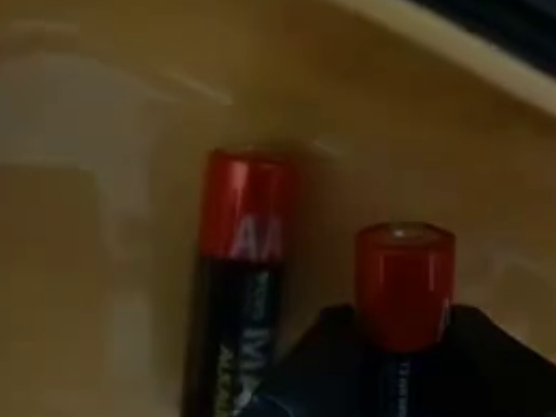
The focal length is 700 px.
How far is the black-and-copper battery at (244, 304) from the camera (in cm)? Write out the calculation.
Actual size ≈ 1.2 cm
Endpoints: (194, 299), (277, 308)
Apparent size = √((277 - 194)² + (308 - 299)²) = 83 px
Distance = focal length · actual size / apparent size = 700 · 1.2 / 83 = 10.1 cm
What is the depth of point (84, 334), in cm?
11.0
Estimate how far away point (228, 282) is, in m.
0.100
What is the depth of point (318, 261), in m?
0.106
